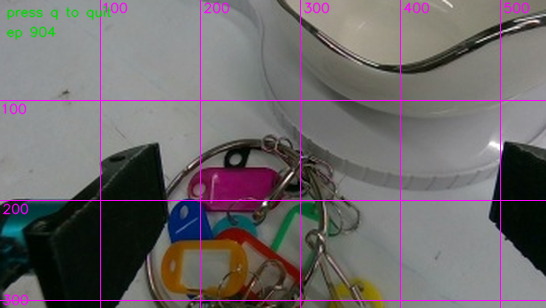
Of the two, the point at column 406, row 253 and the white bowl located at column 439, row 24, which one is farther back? I think the white bowl located at column 439, row 24.
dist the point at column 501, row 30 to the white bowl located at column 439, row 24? Best guess: 10.0 centimetres.
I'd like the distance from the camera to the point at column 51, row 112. It's about 21.0 centimetres away.
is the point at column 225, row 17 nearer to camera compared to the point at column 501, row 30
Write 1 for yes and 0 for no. 0
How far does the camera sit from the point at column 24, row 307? Its depth is about 16.1 centimetres.
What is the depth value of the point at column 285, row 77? It's about 18.4 centimetres away.
